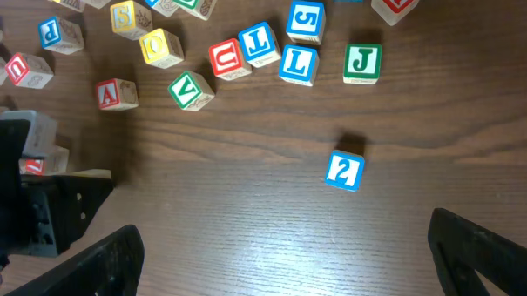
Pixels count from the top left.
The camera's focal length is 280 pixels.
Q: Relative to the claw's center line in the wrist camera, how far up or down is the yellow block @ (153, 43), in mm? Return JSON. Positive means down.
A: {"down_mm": -39}
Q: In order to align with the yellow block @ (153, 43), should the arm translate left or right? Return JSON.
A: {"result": "left"}
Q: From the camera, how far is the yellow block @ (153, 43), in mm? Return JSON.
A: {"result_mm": 293}
